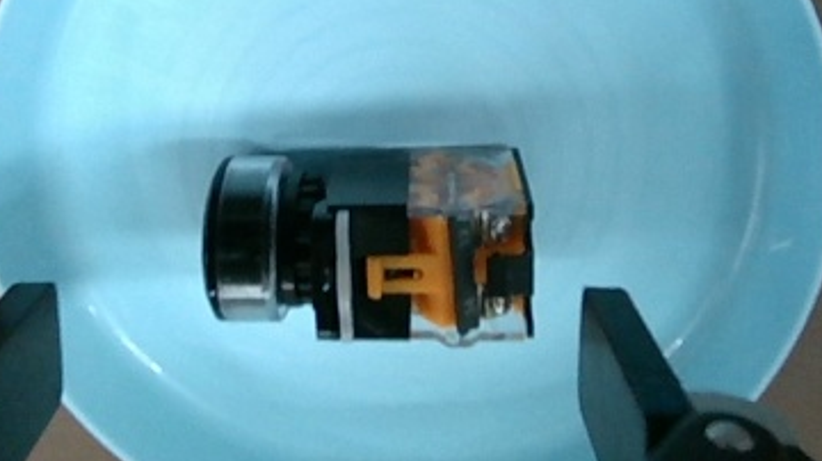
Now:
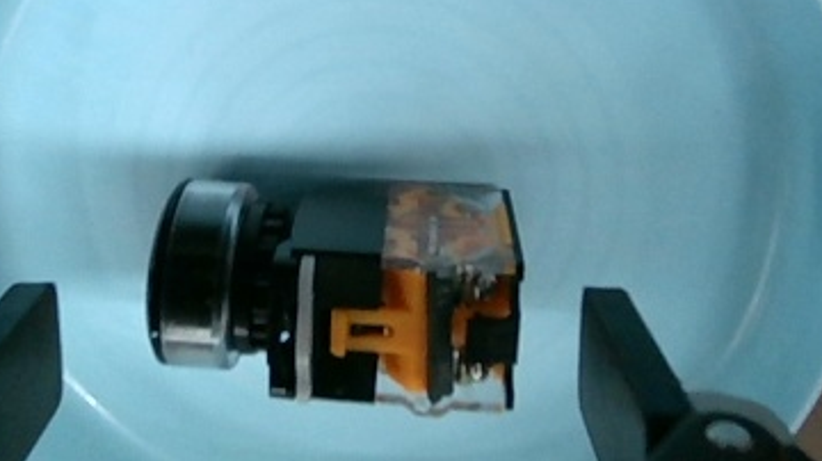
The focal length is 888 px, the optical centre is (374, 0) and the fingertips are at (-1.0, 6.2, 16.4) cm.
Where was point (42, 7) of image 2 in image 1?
[90, 14]
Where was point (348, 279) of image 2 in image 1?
[380, 230]
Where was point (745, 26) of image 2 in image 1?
out of view
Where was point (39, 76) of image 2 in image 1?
[92, 75]
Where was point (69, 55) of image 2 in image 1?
[117, 55]
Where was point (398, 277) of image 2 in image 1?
[423, 224]
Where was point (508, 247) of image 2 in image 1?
[519, 193]
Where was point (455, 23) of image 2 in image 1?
[459, 2]
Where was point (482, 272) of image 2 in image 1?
[497, 216]
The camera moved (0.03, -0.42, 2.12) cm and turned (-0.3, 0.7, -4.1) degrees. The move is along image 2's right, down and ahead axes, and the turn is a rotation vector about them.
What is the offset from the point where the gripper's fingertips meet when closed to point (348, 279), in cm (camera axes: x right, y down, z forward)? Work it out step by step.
Match in image 1: (380, 230)
Lens distortion: small
Without the rotation = (380, 230) rotated by (0.3, -0.7, 4.1) degrees = (353, 225)
Parallax in y = 225 - 279 = -54 px
Pixels from centre = 225 - 0 = 225 px
Depth = (focal length × move down - pixels from centre × move ahead) / parallax = (888 × (-0.42) - 225 × 2.12) / (-54) = (-372.96 - 477) / (-54) = -849.96 / (-54) = 15.7 cm
Right of the camera = (x - centre x) × depth / focal length = (348 - 374) × 15.7 / 888 = -0.5 cm
Down from the camera = (y - centre y) × depth / focal length = (279 - 0) × 15.7 / 888 = 4.9 cm
Offset = (right, down, depth) - fingertips = (-0.5, 4.9, 15.7) - (-1.0, 6.2, 16.4) = (0.5, -1.3, -0.7) cm
Would the fingertips close on that exact spot? maybe
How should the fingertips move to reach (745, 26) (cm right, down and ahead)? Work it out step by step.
Match in image 1: out of view, so can't triangulate
Estimated depth ≈ 16.7 cm
Right of the camera = (x - centre x) × depth / focal length = (745 - 374) × 16.7 / 888 = 7.0 cm
Down from the camera = (y - centre y) × depth / focal length = (26 - 0) × 16.7 / 888 = 0.5 cm
Offset = (right, down, depth) - fingertips = (7.0, 0.5, 16.7) - (-1.0, 6.2, 16.4) = (8.0, -5.7, 0.3) cm
Would the fingertips close on that exact spot? no
